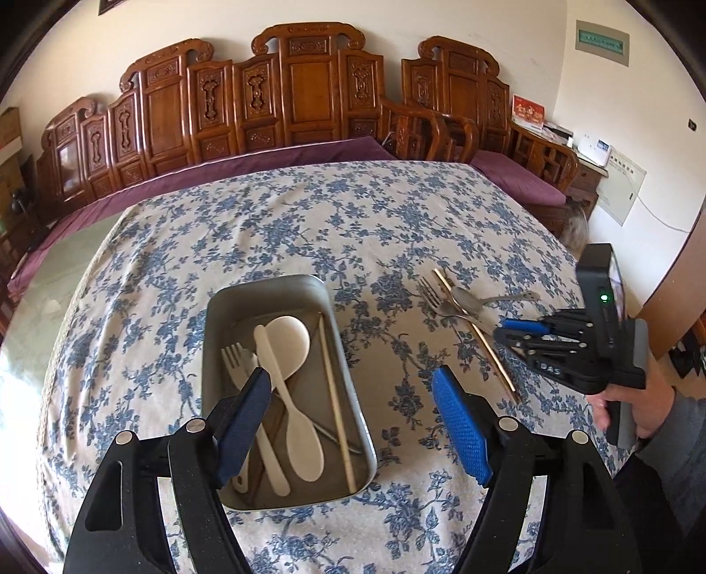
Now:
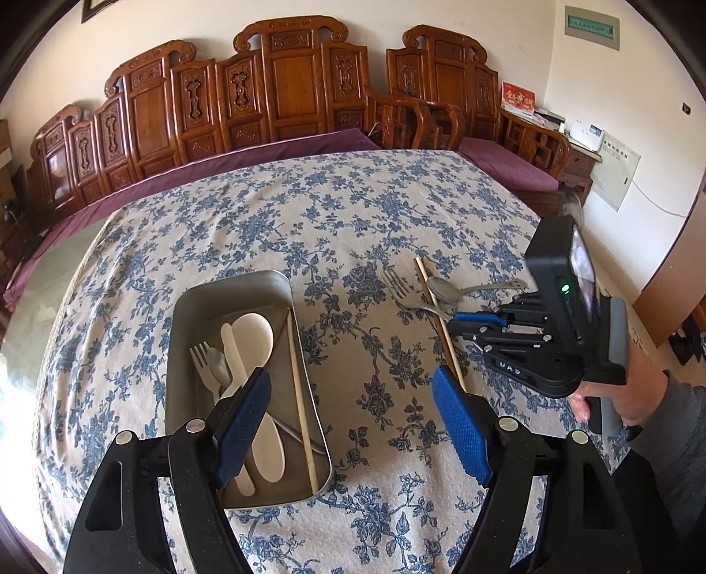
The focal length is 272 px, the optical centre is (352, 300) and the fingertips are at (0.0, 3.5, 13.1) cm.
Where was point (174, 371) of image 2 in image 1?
[206, 372]
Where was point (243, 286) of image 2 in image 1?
[278, 289]
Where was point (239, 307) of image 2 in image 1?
[272, 309]
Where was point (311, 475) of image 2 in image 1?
[348, 474]
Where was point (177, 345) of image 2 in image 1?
[209, 345]
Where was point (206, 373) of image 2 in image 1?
[239, 375]
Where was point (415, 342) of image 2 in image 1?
[441, 348]
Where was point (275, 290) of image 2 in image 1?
[310, 295]
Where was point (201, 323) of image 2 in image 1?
[229, 324]
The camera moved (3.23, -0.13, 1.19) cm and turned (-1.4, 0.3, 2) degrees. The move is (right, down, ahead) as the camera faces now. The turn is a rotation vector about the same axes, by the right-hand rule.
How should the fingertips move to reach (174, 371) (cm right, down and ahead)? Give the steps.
Same point in image 1: (206, 372)
Lens distortion: too large to triangulate
Depth by eye ~ 19.2 cm
Right of the camera ~ -15.4 cm
Down from the camera ~ 6.2 cm
From the fingertips = (right, down, depth) - fingertips = (-15.4, 6.2, 19.2) - (0.0, 3.5, 13.1) = (-15.4, 2.7, 6.1) cm
Is that point where the fingertips would close? no
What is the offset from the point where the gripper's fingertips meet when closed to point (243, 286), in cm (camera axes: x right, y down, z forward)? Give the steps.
Same point in image 1: (278, 289)
Lens distortion: too large to triangulate
Depth by eye ~ 26.4 cm
Right of the camera ~ -11.2 cm
Down from the camera ~ -1.4 cm
From the fingertips = (right, down, depth) - fingertips = (-11.2, -1.4, 26.4) - (0.0, 3.5, 13.1) = (-11.2, -4.9, 13.3) cm
Is that point where the fingertips would close? no
